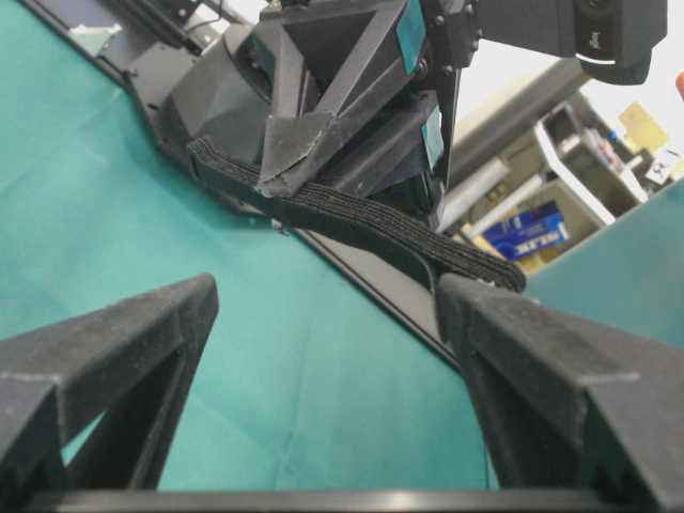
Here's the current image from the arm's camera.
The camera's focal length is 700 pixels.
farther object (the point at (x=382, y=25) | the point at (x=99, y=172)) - the point at (x=99, y=172)
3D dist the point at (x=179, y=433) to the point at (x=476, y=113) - 52.3 inches
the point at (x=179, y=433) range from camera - 16.3 inches
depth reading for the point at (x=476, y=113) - 63.3 inches
